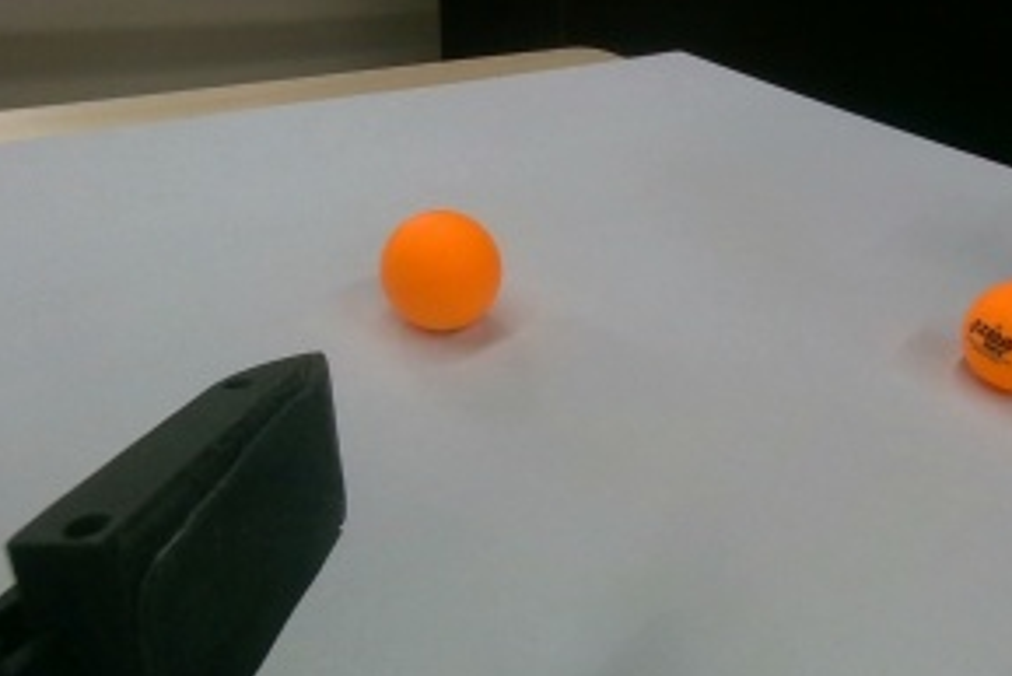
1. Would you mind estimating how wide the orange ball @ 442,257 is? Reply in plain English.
For the orange ball @ 442,257, the width is 4 centimetres.
